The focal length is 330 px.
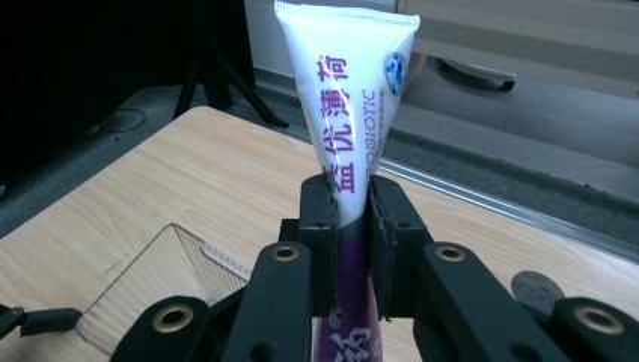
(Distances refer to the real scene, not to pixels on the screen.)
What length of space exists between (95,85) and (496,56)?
157.0cm

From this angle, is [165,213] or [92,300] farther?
[165,213]

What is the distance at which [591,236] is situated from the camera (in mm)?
1041

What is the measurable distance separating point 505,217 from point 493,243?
45 millimetres

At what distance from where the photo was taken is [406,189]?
425mm

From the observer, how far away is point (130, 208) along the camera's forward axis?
0.412 metres

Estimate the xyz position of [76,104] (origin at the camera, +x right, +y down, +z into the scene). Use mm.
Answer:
(-987, -308, 1321)

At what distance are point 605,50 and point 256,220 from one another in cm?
121.5

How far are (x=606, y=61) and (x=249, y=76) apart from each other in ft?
4.547

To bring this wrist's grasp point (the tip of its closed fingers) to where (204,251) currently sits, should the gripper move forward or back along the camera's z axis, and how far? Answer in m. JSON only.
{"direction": "forward", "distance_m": 0.136}

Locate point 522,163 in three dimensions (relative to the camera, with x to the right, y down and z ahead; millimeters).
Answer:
(800, -67, 1282)

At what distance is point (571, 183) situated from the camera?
47.74 inches

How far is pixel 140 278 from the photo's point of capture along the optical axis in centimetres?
24.2

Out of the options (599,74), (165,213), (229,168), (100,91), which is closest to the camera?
(165,213)

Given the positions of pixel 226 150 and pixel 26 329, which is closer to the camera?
pixel 26 329

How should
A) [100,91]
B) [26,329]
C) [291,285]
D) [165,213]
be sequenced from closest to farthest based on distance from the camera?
[291,285] < [26,329] < [165,213] < [100,91]

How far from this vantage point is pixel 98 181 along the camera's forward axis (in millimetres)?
447

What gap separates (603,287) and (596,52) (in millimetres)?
1028

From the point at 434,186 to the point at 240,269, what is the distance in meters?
1.085

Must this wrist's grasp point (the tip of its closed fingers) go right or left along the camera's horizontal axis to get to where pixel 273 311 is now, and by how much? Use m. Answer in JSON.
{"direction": "left", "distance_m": 0.016}

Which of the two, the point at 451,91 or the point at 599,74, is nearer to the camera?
the point at 599,74

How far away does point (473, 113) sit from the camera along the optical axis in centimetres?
151.3

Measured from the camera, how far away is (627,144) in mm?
1348

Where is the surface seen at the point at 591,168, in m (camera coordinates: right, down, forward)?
(1.052, -0.048, 1.255)

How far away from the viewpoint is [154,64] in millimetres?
1534

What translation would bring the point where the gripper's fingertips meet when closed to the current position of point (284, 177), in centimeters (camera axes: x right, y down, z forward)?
(-5.6, -1.1, 33.1)

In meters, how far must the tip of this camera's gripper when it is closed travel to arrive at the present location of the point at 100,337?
0.218
